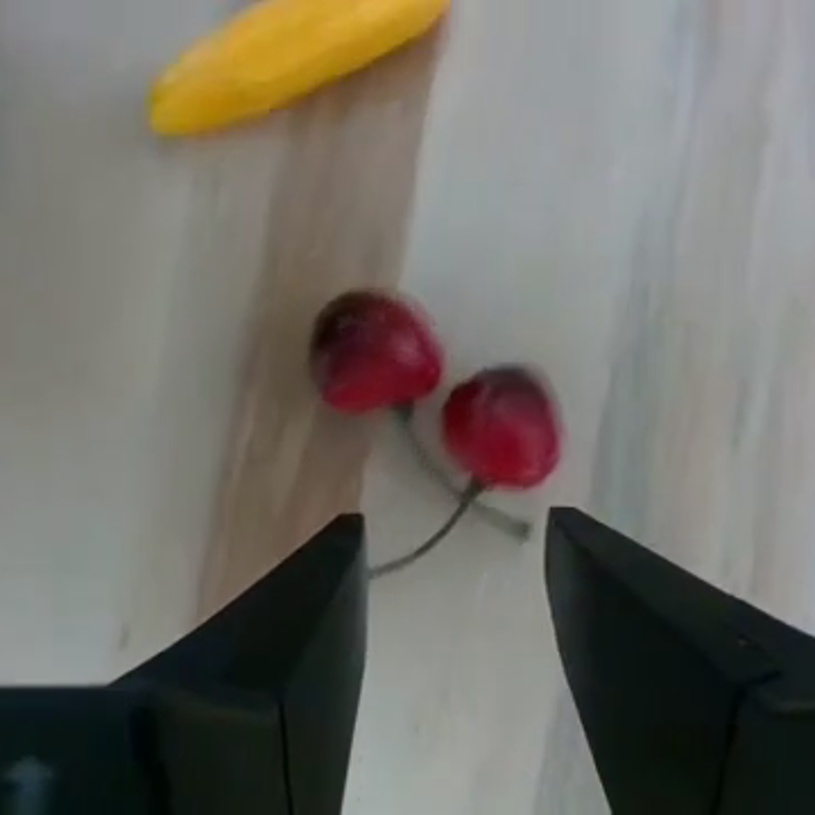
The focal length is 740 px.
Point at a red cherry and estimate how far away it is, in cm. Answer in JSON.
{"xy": [374, 354], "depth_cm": 12.9}
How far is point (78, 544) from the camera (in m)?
0.145
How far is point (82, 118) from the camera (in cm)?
14.6
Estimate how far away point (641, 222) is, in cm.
14.4
